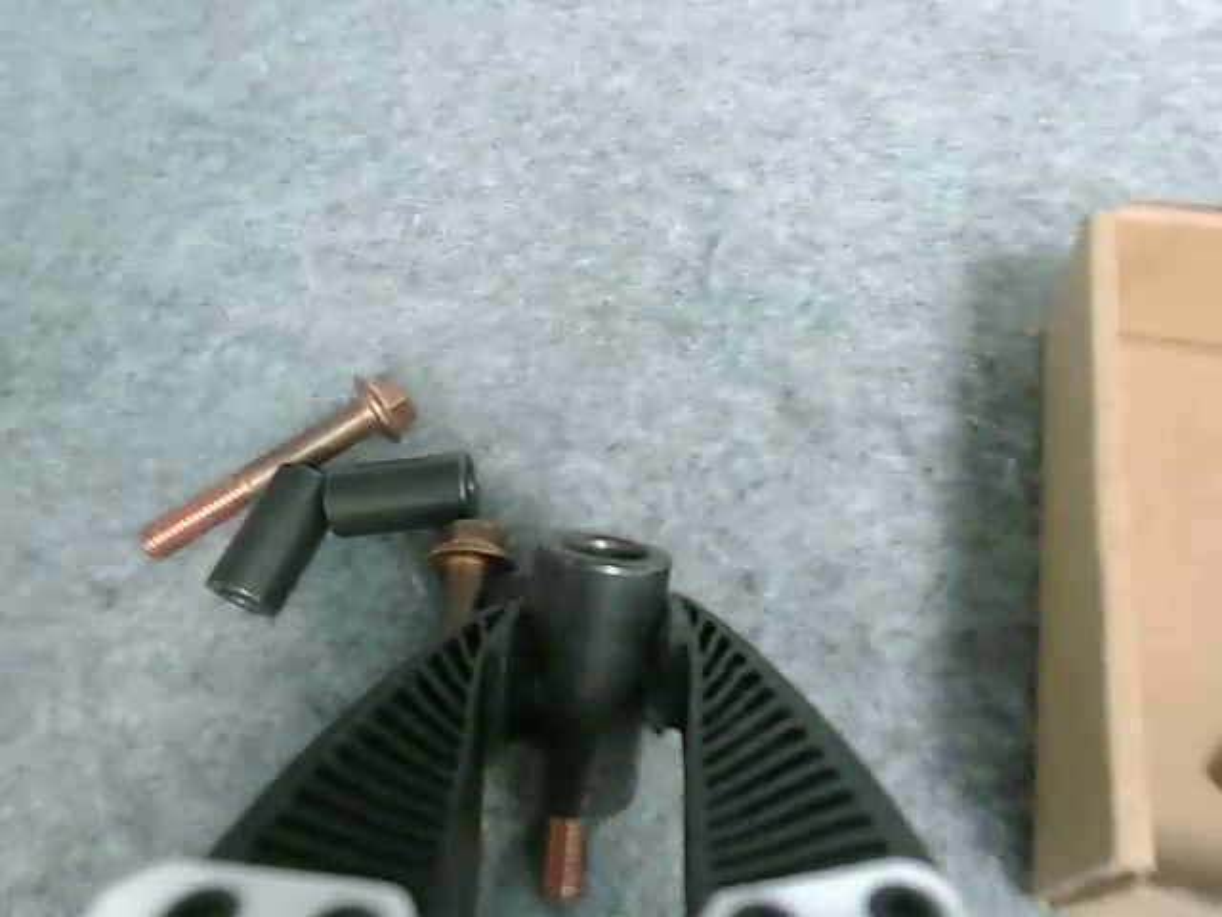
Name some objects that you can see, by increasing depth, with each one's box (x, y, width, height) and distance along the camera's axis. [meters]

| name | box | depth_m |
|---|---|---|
| cardboard box | [1033, 204, 189, 713] | 0.127 |
| copper bolt | [542, 818, 46, 86] | 0.163 |
| copper bolt | [430, 520, 82, 118] | 0.193 |
| copper bolt | [139, 374, 277, 184] | 0.217 |

